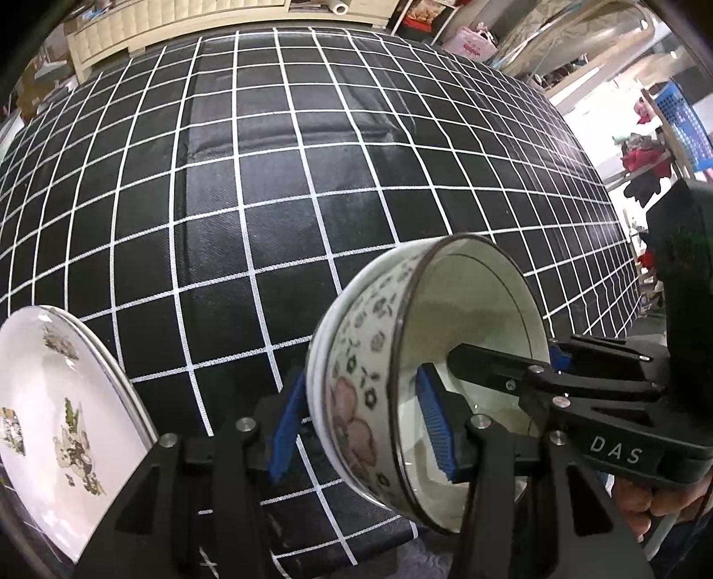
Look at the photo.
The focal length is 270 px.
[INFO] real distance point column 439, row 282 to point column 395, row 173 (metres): 0.127
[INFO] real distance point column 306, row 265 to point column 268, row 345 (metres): 0.053
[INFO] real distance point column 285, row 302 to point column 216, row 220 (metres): 0.071
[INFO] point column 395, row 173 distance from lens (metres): 0.201
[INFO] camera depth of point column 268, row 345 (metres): 0.147
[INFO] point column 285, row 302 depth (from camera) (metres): 0.155
